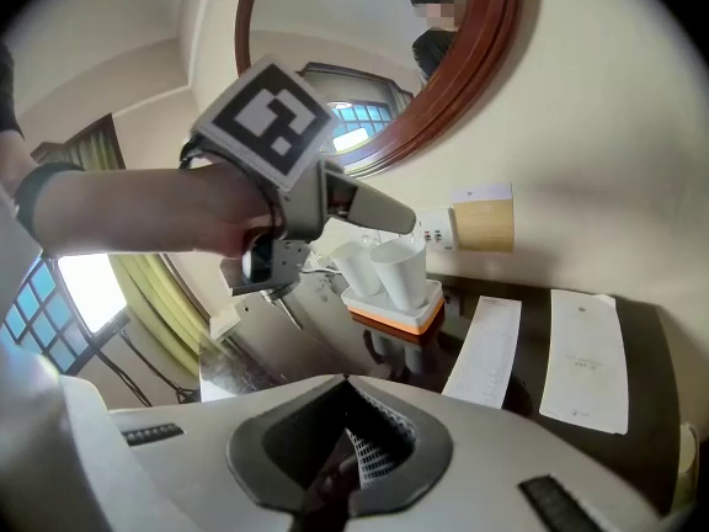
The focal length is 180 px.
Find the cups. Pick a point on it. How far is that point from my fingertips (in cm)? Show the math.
Where the fingertips would meet: at (338, 366), depth ≈ 10.7 cm
Cups: at (399, 267), depth ≈ 23.4 cm
Ahead = object depth - fingertip depth = 23.4 - 10.7 = 12.7 cm
Right of the fingertips ≈ 7.1 cm
Down from the fingertips ≈ -6.9 cm
Total distance = √(ahead² + right² + down²) = √(12.7² + 7.1² + (-6.9)²) = 16.1 cm
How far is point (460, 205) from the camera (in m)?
0.286
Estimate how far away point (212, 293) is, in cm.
107.8
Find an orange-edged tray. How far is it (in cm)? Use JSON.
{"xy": [396, 314], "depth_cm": 28.6}
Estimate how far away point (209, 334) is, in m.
0.566
